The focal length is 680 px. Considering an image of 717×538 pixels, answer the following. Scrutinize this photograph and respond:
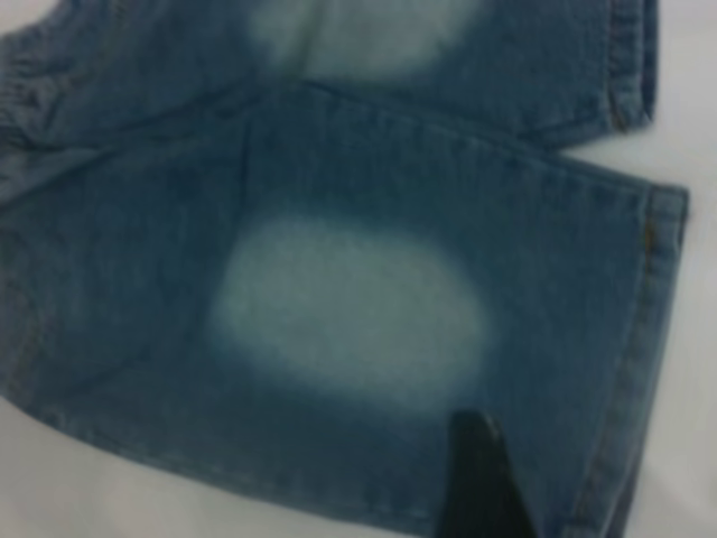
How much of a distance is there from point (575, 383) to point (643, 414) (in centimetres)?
3.2

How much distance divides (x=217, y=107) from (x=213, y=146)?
0.099ft

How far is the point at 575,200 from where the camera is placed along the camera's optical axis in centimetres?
35.2

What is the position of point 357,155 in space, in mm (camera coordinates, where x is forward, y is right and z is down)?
(399, 3, -70)

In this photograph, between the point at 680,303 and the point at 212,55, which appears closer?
the point at 680,303

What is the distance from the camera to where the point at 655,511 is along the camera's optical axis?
0.310 meters

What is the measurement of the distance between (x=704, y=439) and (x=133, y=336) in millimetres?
325

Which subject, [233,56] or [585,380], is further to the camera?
[233,56]

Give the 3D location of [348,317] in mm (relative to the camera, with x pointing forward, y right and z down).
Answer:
(382, -2, 24)

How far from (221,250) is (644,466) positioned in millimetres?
263

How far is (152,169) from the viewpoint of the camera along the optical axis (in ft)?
1.515

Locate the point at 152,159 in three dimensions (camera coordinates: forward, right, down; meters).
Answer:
(0.464, -0.135, -0.078)

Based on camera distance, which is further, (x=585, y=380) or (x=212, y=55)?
(x=212, y=55)

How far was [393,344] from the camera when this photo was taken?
0.369 metres

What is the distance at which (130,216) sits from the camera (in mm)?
461

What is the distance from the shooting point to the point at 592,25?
0.375 m

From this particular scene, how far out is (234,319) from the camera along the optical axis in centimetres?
40.9

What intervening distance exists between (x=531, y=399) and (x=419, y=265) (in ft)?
0.302

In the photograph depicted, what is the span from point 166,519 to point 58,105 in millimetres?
312

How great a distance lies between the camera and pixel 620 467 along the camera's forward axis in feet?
1.035

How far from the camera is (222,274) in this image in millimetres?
420
